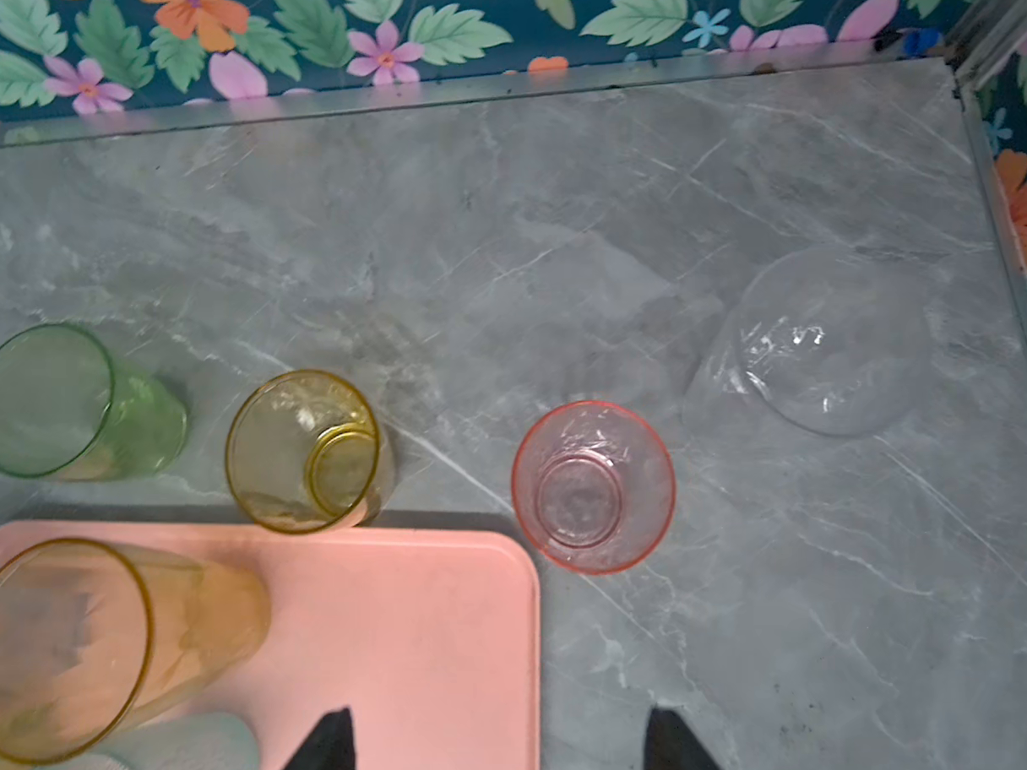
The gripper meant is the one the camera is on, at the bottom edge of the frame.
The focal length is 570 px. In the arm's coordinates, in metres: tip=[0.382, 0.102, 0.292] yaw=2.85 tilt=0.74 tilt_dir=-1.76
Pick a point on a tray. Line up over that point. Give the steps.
Tray: at (403, 614)
Spot straight below the gripper: (525, 623)
Offset right in the picture ≈ -0.078 m
Offset up in the picture ≈ 0.005 m
Picture right, in the arm's axes = (cos(yaw), sin(yaw)) = (cos(2.85), sin(2.85)) = (-0.958, 0.287)
Picture up, in the arm's axes = (-sin(yaw), cos(yaw)) = (-0.287, -0.958)
Move = offset right * picture right + offset up * picture up = -0.078 * (-0.958, 0.287) + 0.005 * (-0.287, -0.958) = (0.073, -0.027) m
New position = tip + move = (0.382, 0.102) + (0.073, -0.027) = (0.455, 0.075) m
Length of the move = sqrt(0.073^2 + (-0.027)^2) = 0.078 m
Lined up before moving (within 0.02 m)? 0.078 >= 0.02, so no
